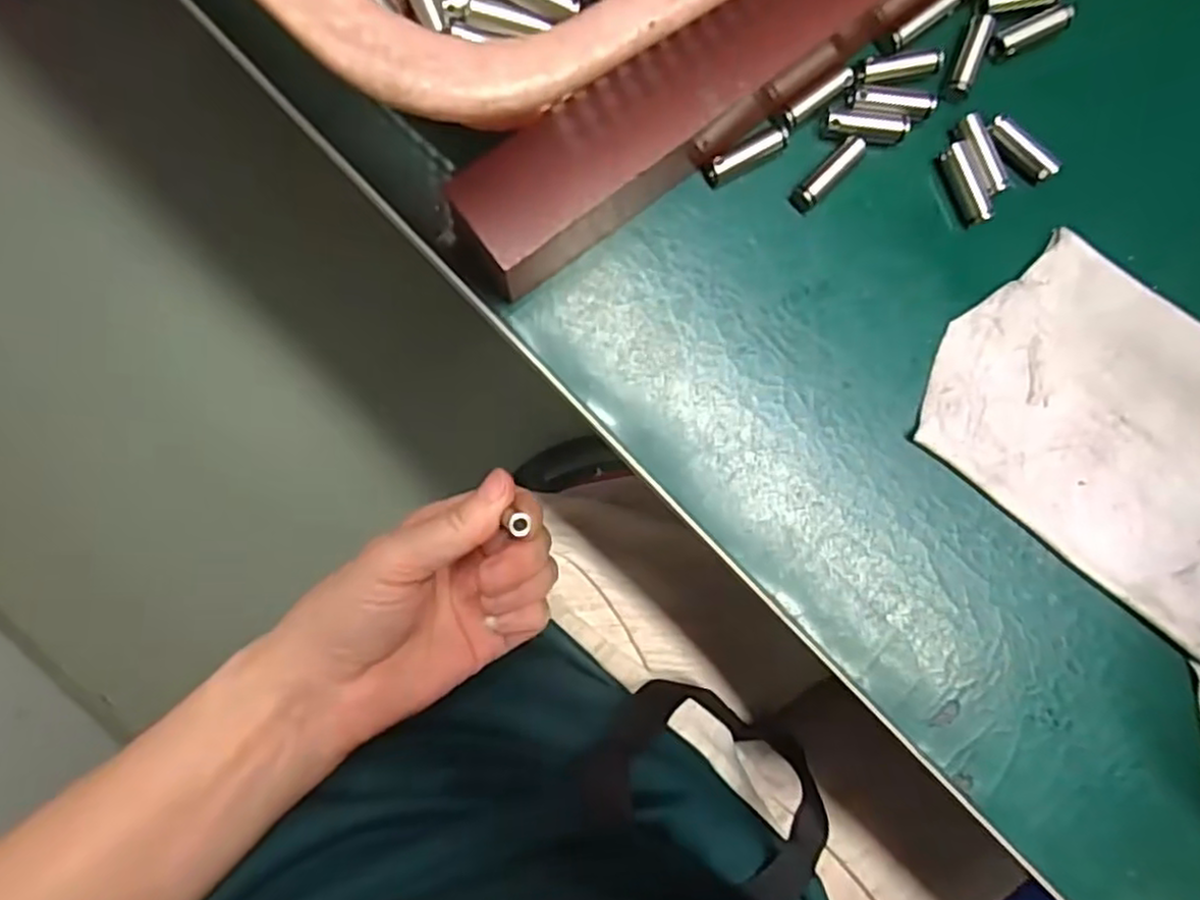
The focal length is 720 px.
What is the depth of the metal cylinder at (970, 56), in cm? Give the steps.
Opposite edges: (986, 13), (952, 98)
True span ≈ 2.8 cm
Apparent span = √((986 − 952)² + (98 − 13)²) = 92 px
Distance from the camera = focal length × true span / apparent span = 720 × 2.8 / 92 = 21.9 cm
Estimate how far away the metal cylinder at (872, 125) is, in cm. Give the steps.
Opposite edges: (824, 119), (909, 132)
True span ≈ 2.6 cm
Apparent span = √((909 − 824)² + (132 − 119)²) = 86 px
Distance from the camera = focal length × true span / apparent span = 720 × 2.6 / 86 = 21.8 cm
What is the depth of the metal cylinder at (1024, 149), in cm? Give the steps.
Opposite edges: (989, 122), (1052, 176)
True span ≈ 2.5 cm
Apparent span = √((1052 − 989)² + (176 − 122)²) = 83 px
Distance from the camera = focal length × true span / apparent span = 720 × 2.5 / 83 = 21.7 cm
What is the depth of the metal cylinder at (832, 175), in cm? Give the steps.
Opposite edges: (793, 208), (864, 139)
True span ≈ 2.9 cm
Apparent span = √((864 − 793)² + (208 − 139)²) = 99 px
Distance from the camera = focal length × true span / apparent span = 720 × 2.9 / 99 = 21.1 cm
